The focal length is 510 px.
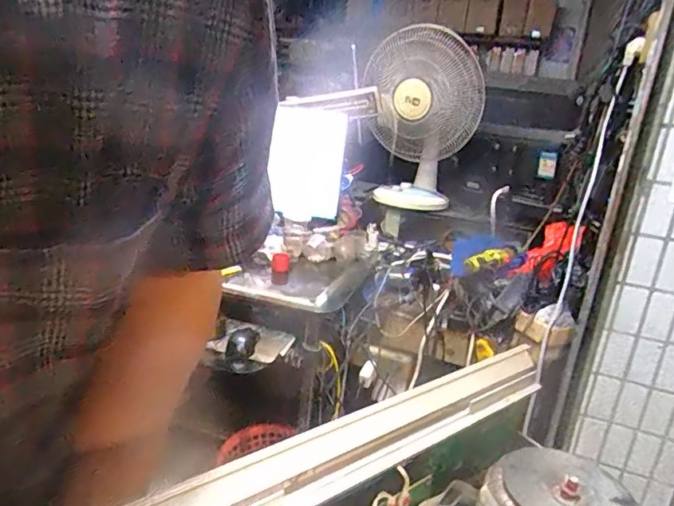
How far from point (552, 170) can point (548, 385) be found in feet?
2.595

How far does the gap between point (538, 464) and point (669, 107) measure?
822 mm

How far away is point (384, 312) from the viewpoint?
1.332m

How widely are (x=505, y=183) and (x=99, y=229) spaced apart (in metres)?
1.699

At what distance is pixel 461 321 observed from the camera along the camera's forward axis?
123.0cm

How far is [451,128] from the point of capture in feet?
6.312

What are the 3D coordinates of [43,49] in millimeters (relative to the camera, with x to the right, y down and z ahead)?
(-115, -79, 199)

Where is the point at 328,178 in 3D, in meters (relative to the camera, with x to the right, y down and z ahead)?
(-0.027, -0.228, 1.553)

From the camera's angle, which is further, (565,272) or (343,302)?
(343,302)

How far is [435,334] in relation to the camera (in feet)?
4.126

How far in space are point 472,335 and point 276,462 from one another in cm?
95.6

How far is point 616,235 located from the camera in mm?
1011

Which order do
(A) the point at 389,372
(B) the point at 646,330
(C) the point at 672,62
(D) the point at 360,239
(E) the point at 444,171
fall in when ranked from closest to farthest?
(C) the point at 672,62
(B) the point at 646,330
(A) the point at 389,372
(D) the point at 360,239
(E) the point at 444,171

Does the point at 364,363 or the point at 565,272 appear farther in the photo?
the point at 364,363

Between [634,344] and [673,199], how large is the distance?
301 millimetres

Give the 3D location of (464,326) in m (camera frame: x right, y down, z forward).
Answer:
(0.308, 0.176, 1.225)

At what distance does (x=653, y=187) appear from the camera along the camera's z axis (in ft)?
3.087

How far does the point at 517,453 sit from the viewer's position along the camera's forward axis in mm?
428

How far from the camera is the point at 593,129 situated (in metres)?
1.122

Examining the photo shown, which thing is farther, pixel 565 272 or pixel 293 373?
pixel 293 373

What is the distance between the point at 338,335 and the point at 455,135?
3.200 ft

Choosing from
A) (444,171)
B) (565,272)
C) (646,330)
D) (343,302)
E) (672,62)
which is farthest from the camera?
(444,171)

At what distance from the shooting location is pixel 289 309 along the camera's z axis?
121.4 centimetres
